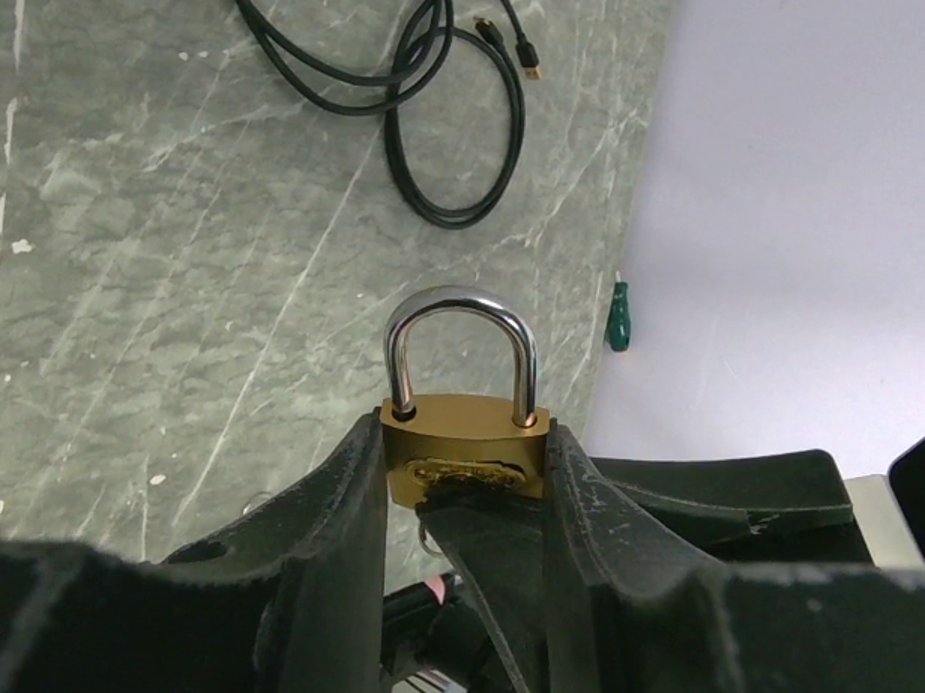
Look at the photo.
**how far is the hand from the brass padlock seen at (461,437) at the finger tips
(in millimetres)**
Close to 14 millimetres.

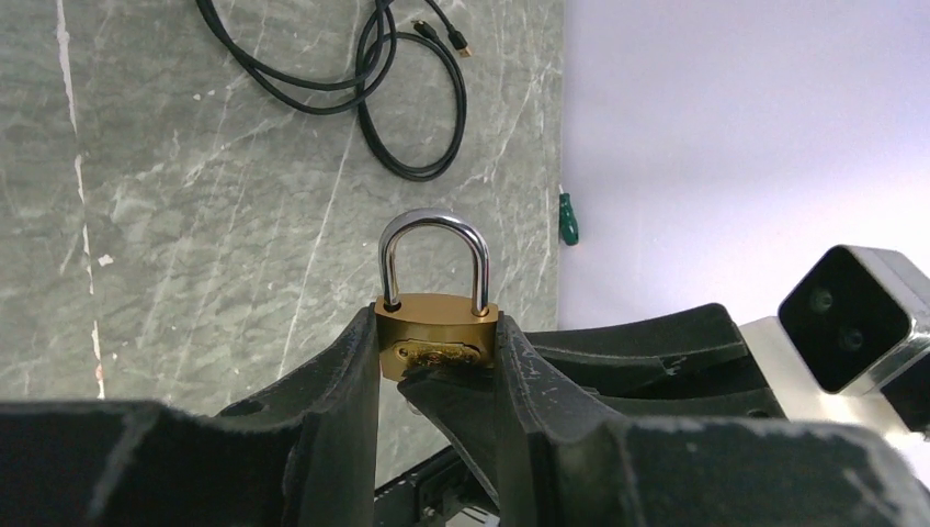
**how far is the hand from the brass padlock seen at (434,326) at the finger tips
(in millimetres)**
Close to 15 millimetres.

